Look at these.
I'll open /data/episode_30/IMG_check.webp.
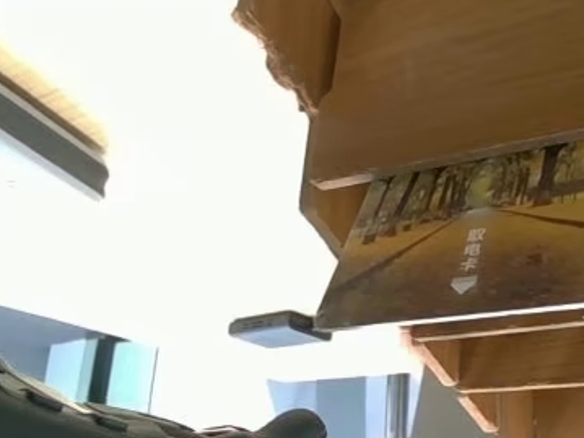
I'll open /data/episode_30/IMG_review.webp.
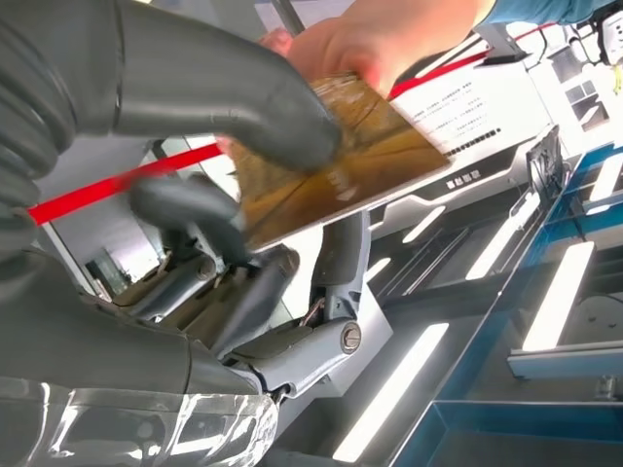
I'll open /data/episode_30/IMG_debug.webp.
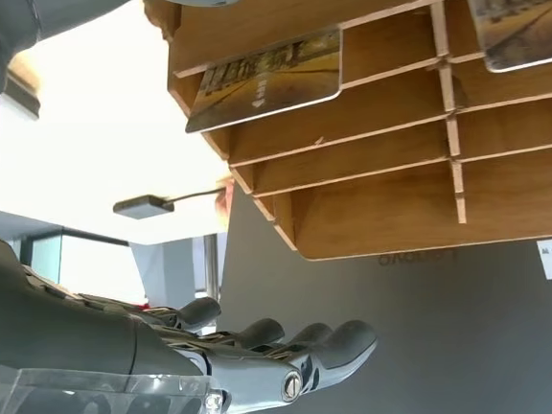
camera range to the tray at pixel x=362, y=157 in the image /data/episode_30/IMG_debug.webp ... 21 cm
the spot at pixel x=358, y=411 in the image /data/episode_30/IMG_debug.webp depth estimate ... 30 cm
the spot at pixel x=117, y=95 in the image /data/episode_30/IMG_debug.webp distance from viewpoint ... 33 cm
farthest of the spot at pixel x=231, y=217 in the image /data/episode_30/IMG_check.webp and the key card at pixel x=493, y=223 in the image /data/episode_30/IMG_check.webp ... the spot at pixel x=231, y=217 in the image /data/episode_30/IMG_check.webp
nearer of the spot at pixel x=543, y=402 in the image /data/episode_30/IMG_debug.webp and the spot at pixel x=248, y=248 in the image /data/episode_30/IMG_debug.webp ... the spot at pixel x=543, y=402 in the image /data/episode_30/IMG_debug.webp
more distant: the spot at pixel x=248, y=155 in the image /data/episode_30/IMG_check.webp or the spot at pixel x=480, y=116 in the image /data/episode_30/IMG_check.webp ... the spot at pixel x=248, y=155 in the image /data/episode_30/IMG_check.webp
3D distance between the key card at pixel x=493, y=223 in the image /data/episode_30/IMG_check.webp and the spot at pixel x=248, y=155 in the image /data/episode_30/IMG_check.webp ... 22 cm
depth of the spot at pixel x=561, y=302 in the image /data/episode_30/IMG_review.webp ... 234 cm
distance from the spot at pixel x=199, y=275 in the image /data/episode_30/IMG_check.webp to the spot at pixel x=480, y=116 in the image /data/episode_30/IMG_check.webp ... 38 cm
